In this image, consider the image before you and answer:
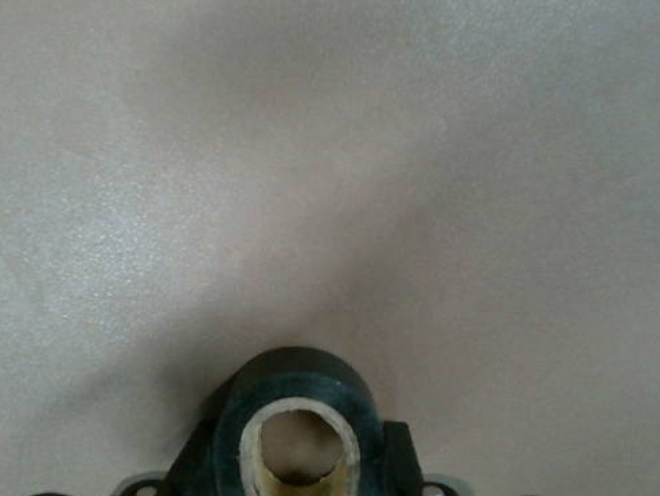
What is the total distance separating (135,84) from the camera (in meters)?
0.135

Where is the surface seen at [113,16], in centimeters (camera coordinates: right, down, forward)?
(-5.4, -5.7, 13.2)

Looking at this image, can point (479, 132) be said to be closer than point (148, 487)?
No

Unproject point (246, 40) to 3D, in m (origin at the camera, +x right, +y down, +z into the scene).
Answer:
(-0.021, -0.052, 0.135)

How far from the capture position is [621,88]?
0.143m

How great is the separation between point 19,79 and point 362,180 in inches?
3.57

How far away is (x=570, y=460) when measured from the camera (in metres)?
0.163

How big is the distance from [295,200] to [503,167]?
58mm

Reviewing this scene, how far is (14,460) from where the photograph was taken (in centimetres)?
15.1

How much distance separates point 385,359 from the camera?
0.153 m

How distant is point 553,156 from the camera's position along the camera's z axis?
145 mm

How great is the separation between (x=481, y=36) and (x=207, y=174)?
0.081 metres

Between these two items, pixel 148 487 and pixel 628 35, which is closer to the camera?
pixel 148 487

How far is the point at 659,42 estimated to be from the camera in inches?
5.56

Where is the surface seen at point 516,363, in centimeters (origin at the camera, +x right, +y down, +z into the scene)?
(5.7, 3.5, 15.5)

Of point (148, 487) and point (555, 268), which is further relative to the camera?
point (555, 268)

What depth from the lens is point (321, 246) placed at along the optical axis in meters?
0.145

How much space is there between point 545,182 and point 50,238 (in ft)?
0.448

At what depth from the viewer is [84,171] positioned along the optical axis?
0.452 feet

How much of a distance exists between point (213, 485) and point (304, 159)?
9.3cm
